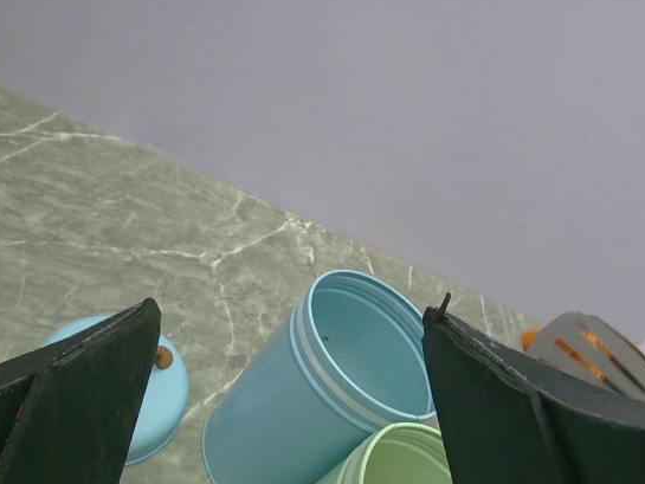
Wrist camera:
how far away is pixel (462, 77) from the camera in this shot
Depth: 21.4 inches.
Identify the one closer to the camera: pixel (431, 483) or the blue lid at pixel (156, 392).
I'd say pixel (431, 483).
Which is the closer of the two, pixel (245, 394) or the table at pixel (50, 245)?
I'd say pixel (245, 394).
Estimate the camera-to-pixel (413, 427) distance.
It's 9.3 inches away.
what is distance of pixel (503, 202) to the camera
Its depth is about 25.9 inches.
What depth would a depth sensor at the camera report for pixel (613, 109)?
Depth: 23.0 inches.
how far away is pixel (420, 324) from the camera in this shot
12.5 inches, roughly.
